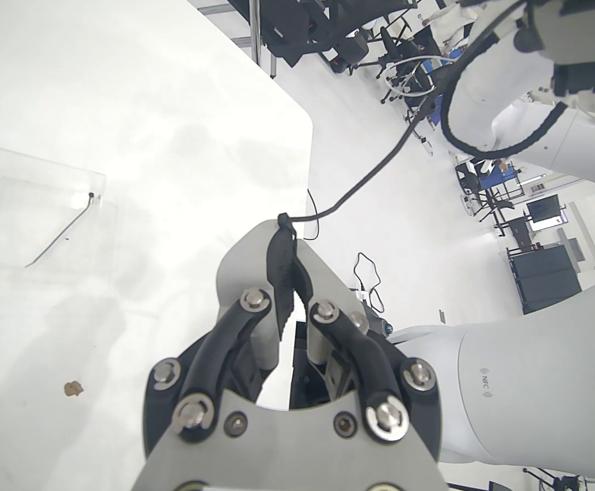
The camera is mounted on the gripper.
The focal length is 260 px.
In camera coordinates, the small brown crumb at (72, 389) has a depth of 19.7 centimeters.
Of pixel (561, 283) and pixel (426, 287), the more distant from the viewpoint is pixel (561, 283).
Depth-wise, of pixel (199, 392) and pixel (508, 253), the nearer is pixel (199, 392).
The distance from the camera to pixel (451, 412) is 37.5 centimeters.
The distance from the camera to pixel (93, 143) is 25.7 centimeters.
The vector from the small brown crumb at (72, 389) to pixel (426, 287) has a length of 279.1 centimeters.
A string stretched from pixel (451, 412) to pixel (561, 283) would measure 579.7 centimeters.
